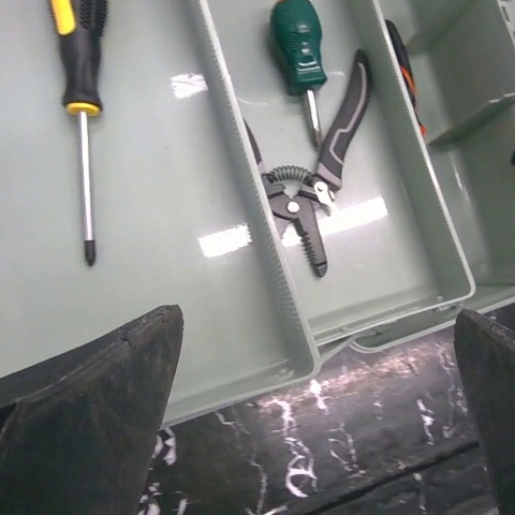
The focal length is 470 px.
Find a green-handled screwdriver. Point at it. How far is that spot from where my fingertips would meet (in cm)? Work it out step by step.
Where the fingertips would meet: at (315, 317), depth ≈ 14.9 cm
Green-handled screwdriver: at (298, 24), depth ≈ 29.8 cm
Forward = object depth − fingertip depth = 29.8 − 14.9 = 14.9 cm
Right of the fingertips ≈ -1.3 cm
Down from the fingertips ≈ -17.1 cm
Total distance = √(forward² + right² + down²) = √(14.9² + (-1.3)² + (-17.1)²) = 22.7 cm
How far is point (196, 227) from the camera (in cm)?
29.5
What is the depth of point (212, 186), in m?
0.30
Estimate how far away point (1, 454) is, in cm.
6.7
